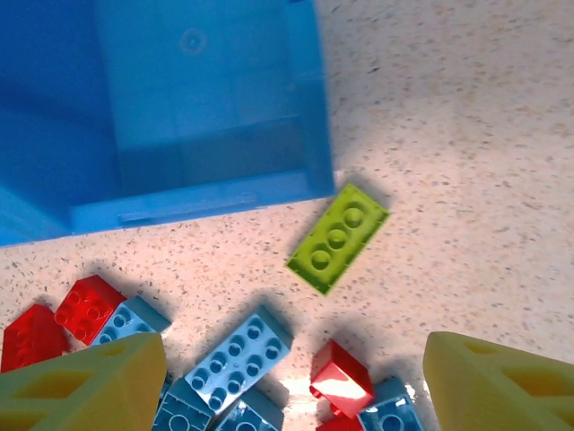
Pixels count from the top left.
Please estimate how far the yellow-green lego at (338, 237) lies ahead of the gripper tips along its pointing axis.
(1) 26.3 centimetres
(2) 2.5 centimetres
(3) 12.0 centimetres
(4) 5.5 centimetres

(3)

Is the target, the yellow-green lego at (338, 237), left or right of where the fingers are?
(1) right
(2) left

(1)

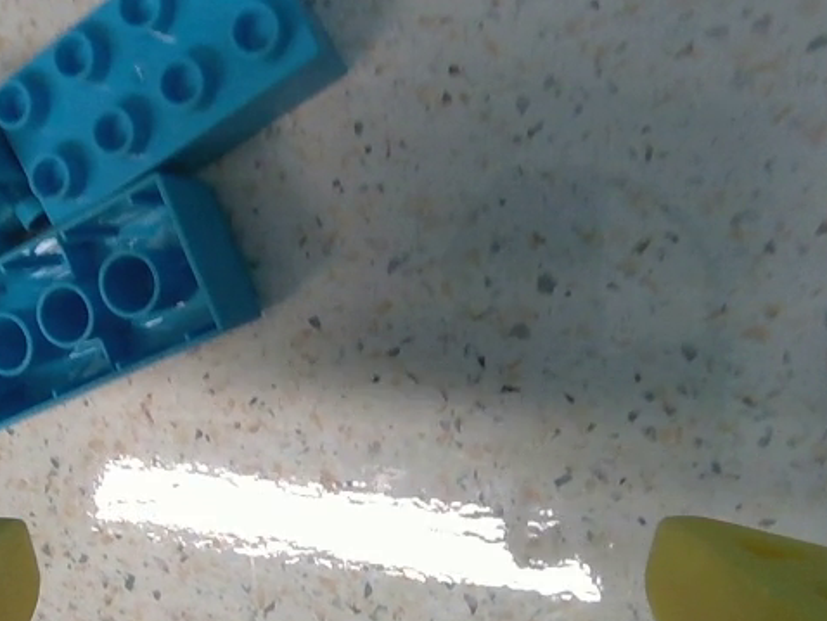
Please estimate how far the blue bricks at (163, 63) lies ahead of the gripper tips along its pointing axis.
(1) 2.2 centimetres
(2) 3.7 centimetres
(3) 1.3 centimetres
(4) 6.2 centimetres

(4)

Is the target, the blue bricks at (163, 63), left or right of where the fingers are?
(1) right
(2) left

(2)

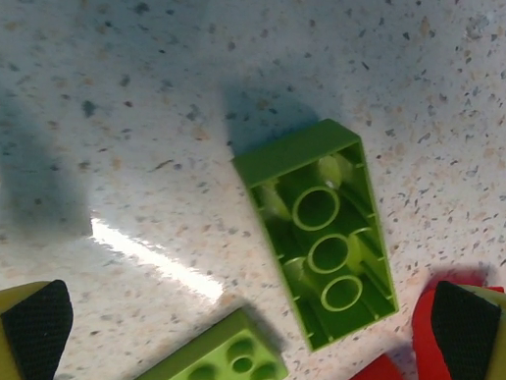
Please estimate how far the yellow-green rectangular plastic lego brick lies ahead of the gripper tips along its pointing axis. [centimetres]

1.9 centimetres

Is the target, the yellow-green rectangular plastic lego brick, left or right of where the fingers are?
(1) right
(2) left

(1)

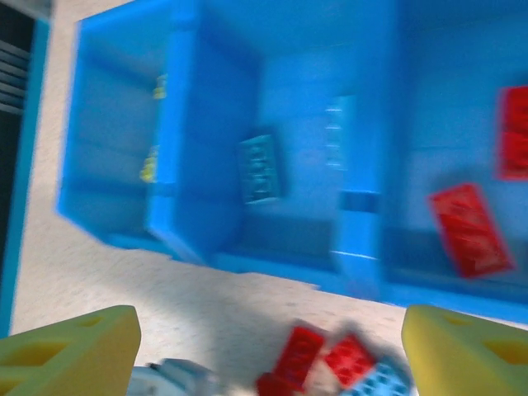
Please estimate how far the light blue brick lies ahead of the gripper tips along its pointing axis.
(1) 12.5 centimetres
(2) 23.0 centimetres

(2)

